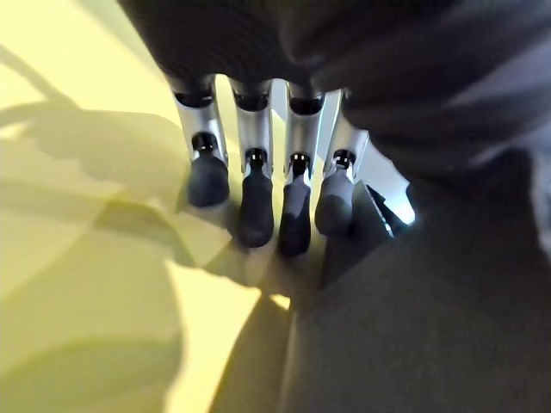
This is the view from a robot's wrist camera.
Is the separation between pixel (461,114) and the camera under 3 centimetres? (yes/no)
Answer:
no
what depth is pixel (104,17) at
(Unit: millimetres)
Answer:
Looks like 132 millimetres.
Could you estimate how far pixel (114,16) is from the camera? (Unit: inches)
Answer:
I'd say 5 inches.
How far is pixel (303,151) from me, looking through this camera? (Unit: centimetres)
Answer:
Close to 13 centimetres.
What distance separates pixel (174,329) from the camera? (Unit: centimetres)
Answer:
Approximately 8 centimetres.
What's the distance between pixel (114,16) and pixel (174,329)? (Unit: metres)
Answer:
Close to 0.16 metres.
